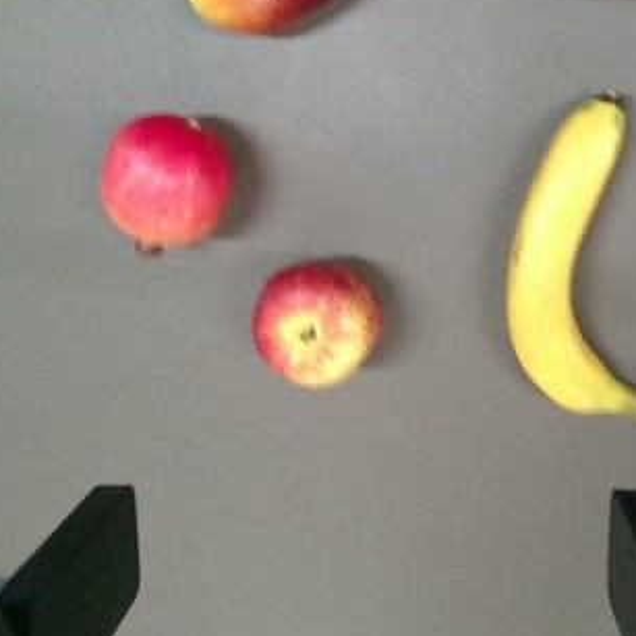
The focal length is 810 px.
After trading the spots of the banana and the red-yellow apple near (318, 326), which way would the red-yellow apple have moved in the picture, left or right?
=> right
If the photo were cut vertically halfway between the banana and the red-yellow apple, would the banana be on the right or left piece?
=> right
